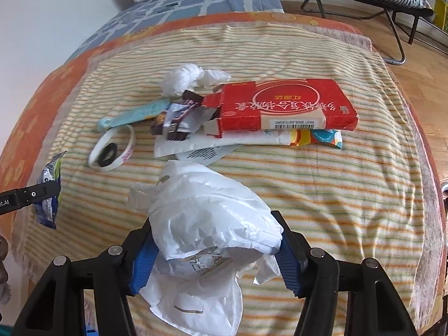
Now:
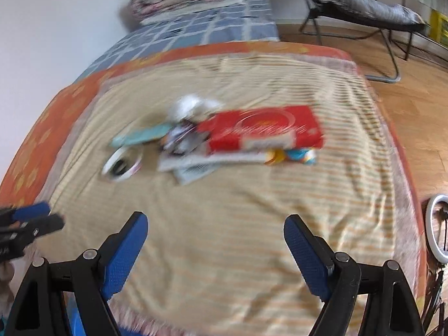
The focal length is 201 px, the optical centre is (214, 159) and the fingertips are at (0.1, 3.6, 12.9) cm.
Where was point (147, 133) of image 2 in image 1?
[140, 111]
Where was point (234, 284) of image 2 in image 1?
[255, 298]
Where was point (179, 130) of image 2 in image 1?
[179, 106]
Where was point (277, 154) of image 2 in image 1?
[301, 137]
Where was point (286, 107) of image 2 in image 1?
[309, 80]
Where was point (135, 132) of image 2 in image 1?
[126, 111]
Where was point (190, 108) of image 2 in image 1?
[192, 80]
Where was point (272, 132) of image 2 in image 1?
[296, 109]
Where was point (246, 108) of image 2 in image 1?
[259, 80]
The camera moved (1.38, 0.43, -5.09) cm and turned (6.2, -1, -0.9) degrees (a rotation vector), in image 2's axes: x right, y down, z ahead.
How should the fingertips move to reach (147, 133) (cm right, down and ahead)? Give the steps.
In image 1: (140, 111)
Lens distortion: small
Corrected for the turn = (140, 111) rotated by (-6.2, 1, 0.9) degrees = (146, 133)
Parallax in x = 146 - 147 = -1 px, too small to triangulate
Estimated depth ≈ 30.5 cm
Right of the camera ≈ -10.6 cm
Down from the camera ≈ -4.2 cm
Offset = (right, down, depth) - fingertips = (-10.6, -4.2, 30.5) - (0.1, 3.6, 12.9) = (-10.7, -7.8, 17.6) cm
Between the fingers? no
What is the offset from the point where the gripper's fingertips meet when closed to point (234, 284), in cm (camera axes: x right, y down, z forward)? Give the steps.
In image 1: (255, 298)
Lens distortion: too large to triangulate
Estimated depth ≈ 17.0 cm
Right of the camera ≈ 2.0 cm
Down from the camera ≈ 12.3 cm
Offset = (right, down, depth) - fingertips = (2.0, 12.3, 17.0) - (0.1, 3.6, 12.9) = (1.9, 8.7, 4.1) cm
Between the fingers? no
